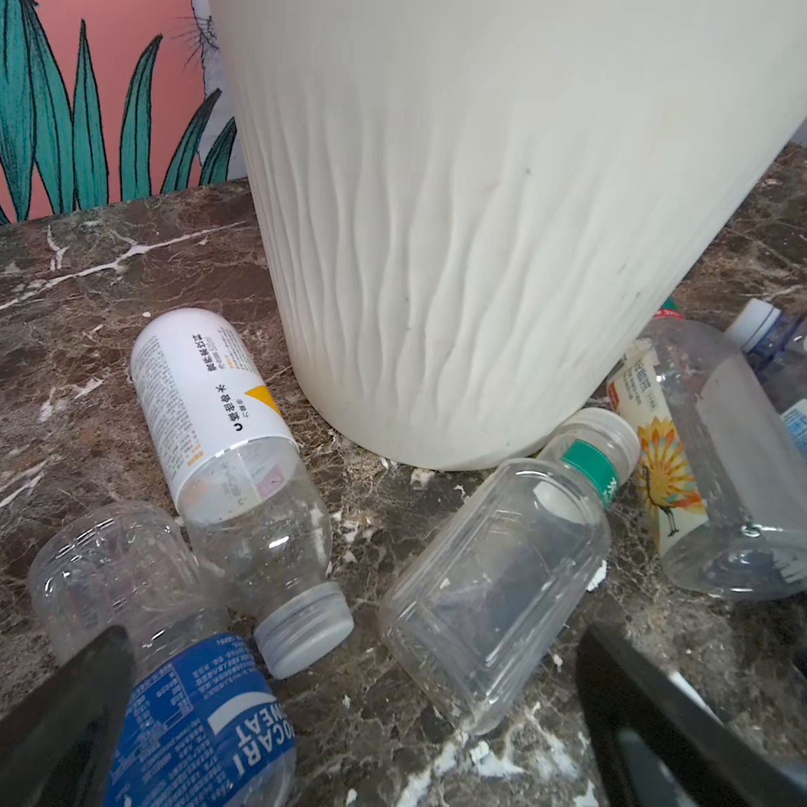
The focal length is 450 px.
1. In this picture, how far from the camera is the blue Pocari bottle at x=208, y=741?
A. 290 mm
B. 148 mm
B
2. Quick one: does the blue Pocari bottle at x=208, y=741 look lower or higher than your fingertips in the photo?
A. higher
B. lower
B
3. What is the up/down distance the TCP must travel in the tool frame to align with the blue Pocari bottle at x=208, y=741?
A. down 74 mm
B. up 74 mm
A
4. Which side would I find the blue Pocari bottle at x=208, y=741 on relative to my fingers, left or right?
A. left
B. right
A
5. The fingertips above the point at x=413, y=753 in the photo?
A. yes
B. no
A
